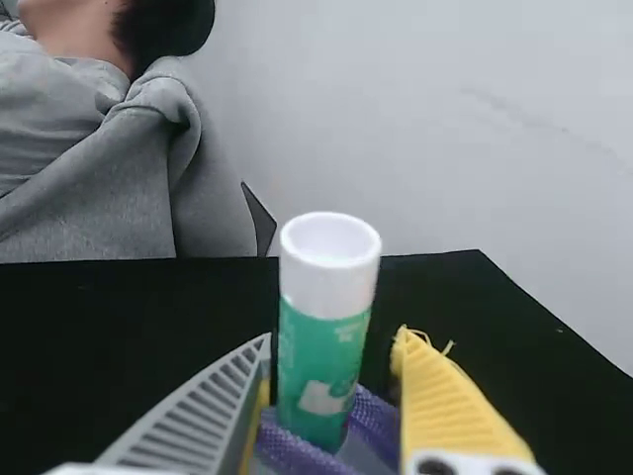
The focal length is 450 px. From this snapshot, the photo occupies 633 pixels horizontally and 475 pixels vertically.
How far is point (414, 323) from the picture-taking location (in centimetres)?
48.9

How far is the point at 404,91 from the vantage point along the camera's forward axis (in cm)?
88.3

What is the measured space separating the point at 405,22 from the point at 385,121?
18.7 centimetres

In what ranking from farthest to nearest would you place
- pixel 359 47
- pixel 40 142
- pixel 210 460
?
pixel 359 47 > pixel 40 142 > pixel 210 460

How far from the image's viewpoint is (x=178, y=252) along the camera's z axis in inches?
21.85

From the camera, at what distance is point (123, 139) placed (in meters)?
0.42

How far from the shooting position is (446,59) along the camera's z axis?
0.80 m

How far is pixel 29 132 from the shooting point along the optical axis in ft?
1.30

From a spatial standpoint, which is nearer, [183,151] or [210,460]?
[210,460]

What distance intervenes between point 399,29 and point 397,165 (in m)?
0.26

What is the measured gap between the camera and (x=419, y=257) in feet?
2.00

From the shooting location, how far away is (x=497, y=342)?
50.5 centimetres

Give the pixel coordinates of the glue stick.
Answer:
(324, 327)

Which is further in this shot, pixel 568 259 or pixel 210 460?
pixel 568 259

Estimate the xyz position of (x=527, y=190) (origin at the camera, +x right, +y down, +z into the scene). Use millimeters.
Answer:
(344, -67, 701)

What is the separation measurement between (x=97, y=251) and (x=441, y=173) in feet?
1.97

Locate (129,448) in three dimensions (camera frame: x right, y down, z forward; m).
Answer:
(-0.031, 0.037, 0.078)

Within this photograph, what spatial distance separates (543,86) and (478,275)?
30.8 centimetres
